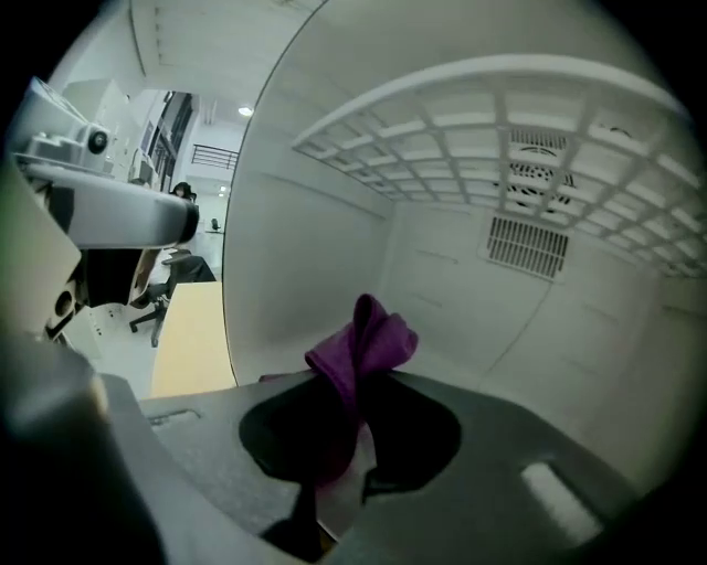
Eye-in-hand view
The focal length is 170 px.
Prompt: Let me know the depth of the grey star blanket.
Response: The camera can't see the grey star blanket from here.

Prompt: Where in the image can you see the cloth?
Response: [363, 338]

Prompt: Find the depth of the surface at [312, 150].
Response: 12.1 cm

